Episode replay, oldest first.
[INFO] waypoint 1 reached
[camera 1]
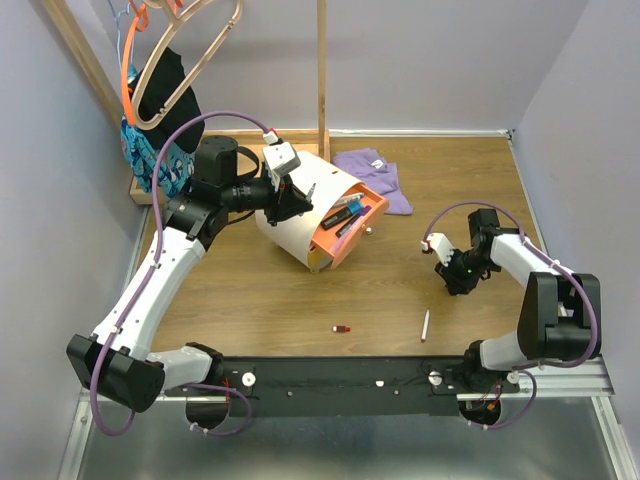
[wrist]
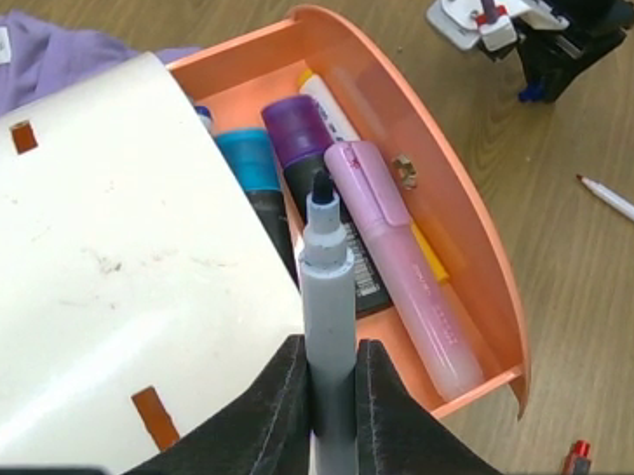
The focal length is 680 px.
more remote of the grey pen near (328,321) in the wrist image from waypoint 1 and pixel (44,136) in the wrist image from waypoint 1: pixel (44,136) in the wrist image from waypoint 1
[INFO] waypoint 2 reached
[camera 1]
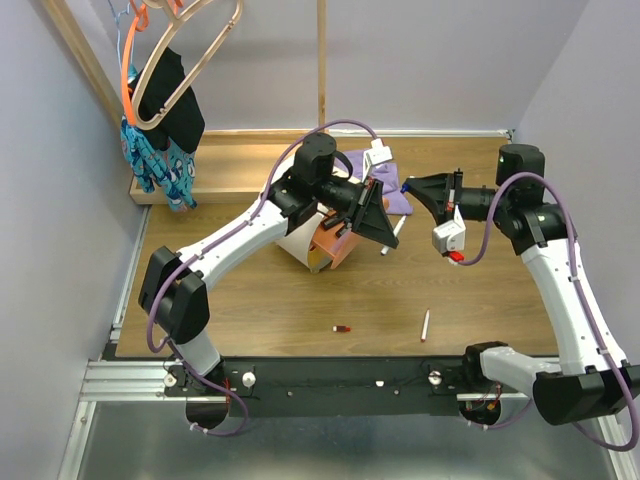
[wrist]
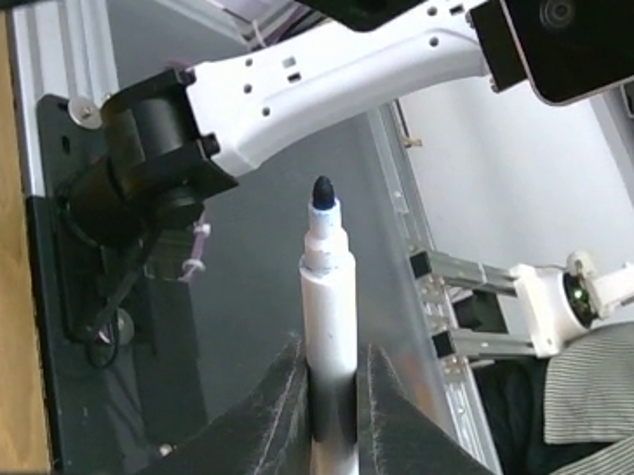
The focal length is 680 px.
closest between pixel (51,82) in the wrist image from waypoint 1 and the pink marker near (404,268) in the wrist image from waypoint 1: the pink marker near (404,268) in the wrist image from waypoint 1
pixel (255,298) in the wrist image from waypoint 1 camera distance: 0.215 m
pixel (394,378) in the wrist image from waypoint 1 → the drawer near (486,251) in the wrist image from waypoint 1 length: 0.136 m
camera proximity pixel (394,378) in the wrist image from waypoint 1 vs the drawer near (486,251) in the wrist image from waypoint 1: pixel (394,378) in the wrist image from waypoint 1
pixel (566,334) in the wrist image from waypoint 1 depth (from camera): 0.472 m
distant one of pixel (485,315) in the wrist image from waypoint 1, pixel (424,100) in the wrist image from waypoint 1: pixel (424,100) in the wrist image from waypoint 1
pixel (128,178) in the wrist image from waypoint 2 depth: 0.435 m
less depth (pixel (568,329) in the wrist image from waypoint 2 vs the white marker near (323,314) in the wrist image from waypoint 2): the white marker near (323,314) in the wrist image from waypoint 2
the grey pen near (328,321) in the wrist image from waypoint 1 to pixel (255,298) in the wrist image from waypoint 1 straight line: 0.100 m
